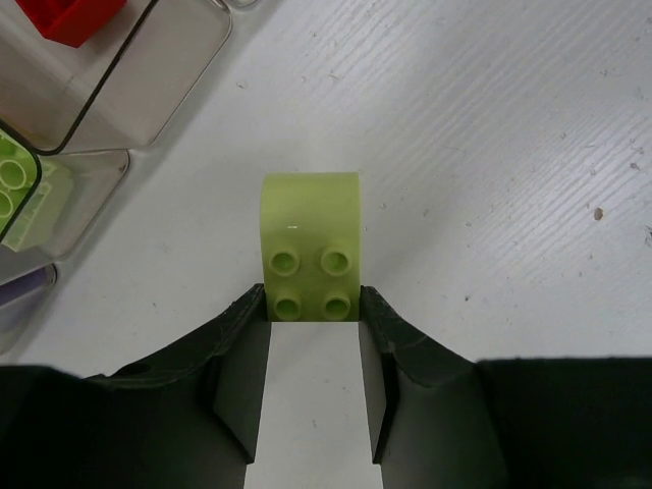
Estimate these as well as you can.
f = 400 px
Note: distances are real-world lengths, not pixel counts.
If I drew a straight line from point column 585, row 321 to point column 123, row 217, how long would it be? 23.7 cm.
I need to know which is nearer the camera, point column 123, row 217 or point column 39, row 172. Point column 39, row 172.
Report the depth value at point column 290, row 18. 16.9 cm.
Kindly provide the distance between point column 567, row 187 and point column 39, row 172. 21.3 cm.
How far off is point column 187, row 274 from whoever took this picture? 20.6 cm.
What's the z-distance of point column 567, row 187 from the camera? 17.9 cm.
